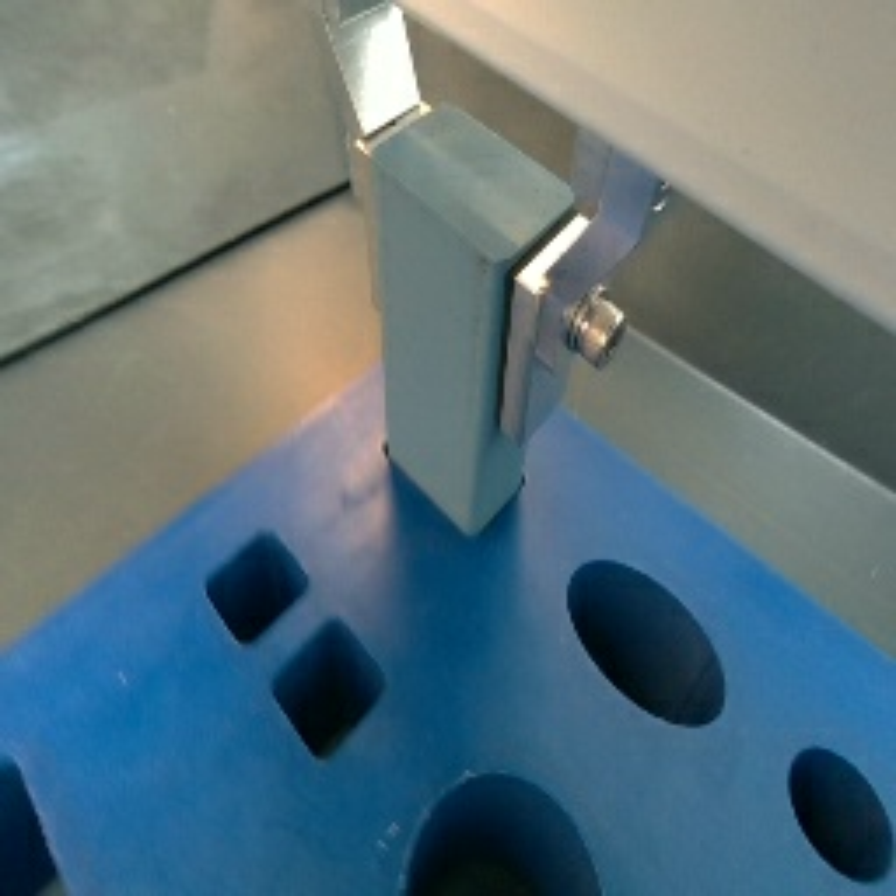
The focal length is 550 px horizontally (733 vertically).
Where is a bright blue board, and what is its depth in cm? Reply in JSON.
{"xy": [155, 747], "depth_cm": 13.0}
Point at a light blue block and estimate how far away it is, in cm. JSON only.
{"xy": [456, 208], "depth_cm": 11.3}
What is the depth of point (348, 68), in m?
0.119
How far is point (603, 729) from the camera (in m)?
0.136
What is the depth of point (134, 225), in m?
0.317
